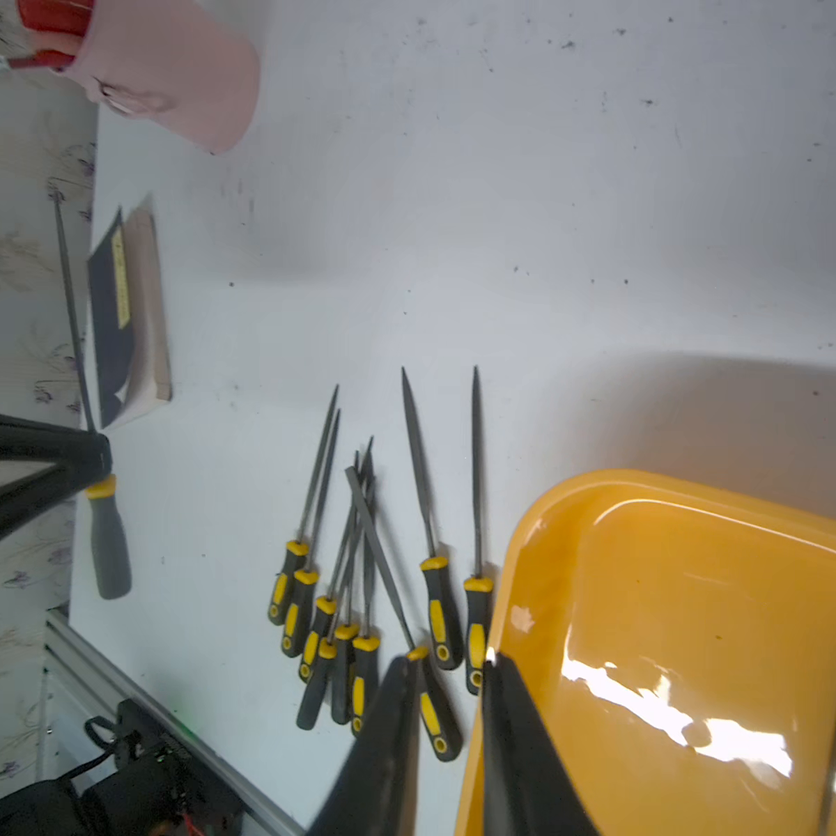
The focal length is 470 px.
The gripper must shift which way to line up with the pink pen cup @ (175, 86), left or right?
left
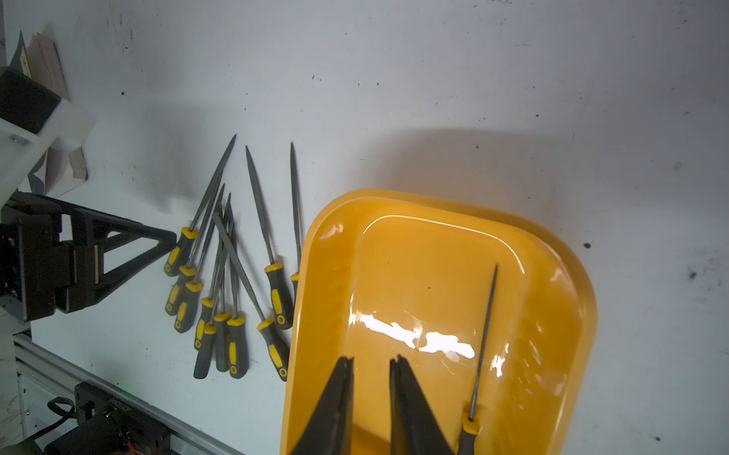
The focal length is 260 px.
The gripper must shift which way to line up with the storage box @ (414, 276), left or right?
right
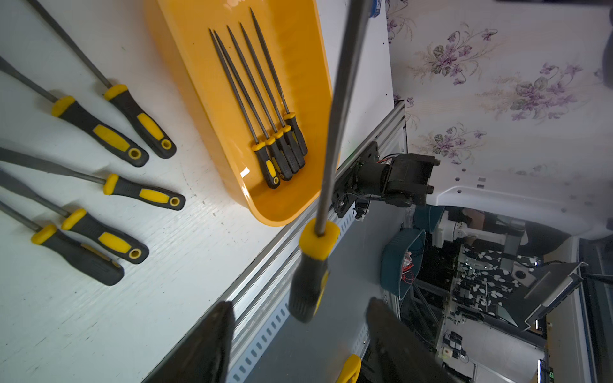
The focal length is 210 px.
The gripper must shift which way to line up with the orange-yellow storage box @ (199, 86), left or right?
left
